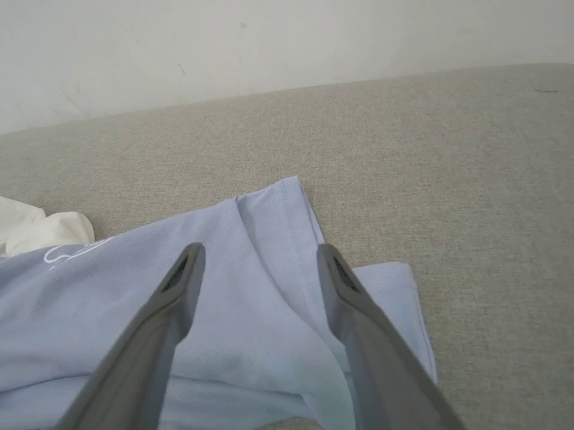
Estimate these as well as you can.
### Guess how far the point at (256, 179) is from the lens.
About 25.5 cm.

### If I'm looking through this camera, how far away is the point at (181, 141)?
About 31.7 cm.

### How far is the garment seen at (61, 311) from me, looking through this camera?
About 16.6 cm.

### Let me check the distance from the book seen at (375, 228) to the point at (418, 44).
I can't see the book here.

